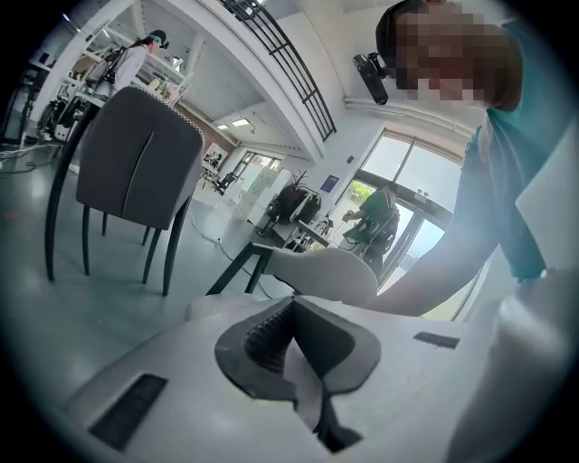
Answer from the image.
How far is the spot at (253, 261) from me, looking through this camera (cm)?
Around 167.3 cm.
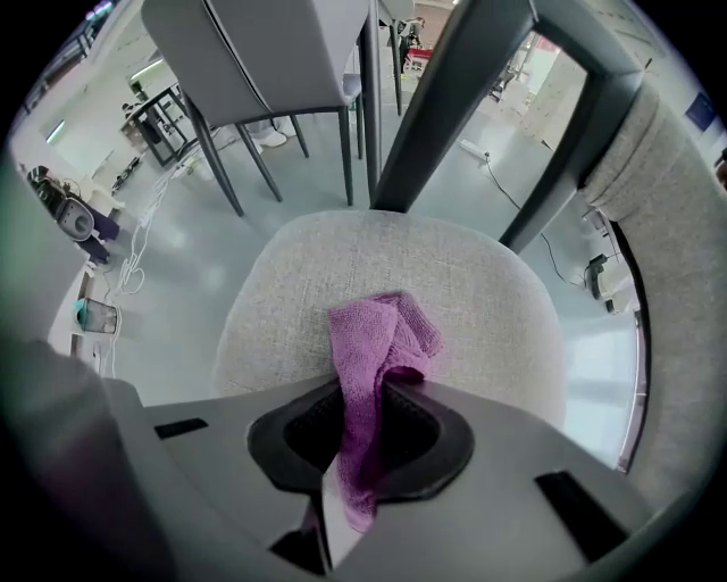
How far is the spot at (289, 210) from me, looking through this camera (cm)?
Around 68.9 cm.
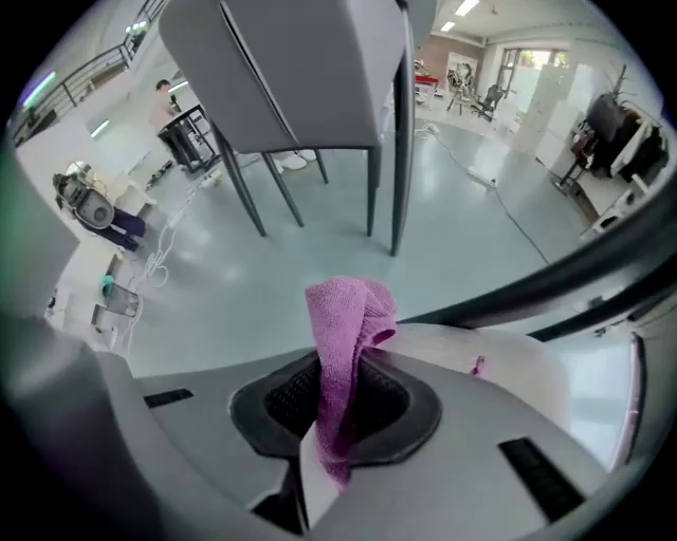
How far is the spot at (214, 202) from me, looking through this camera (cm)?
Around 105.9 cm.
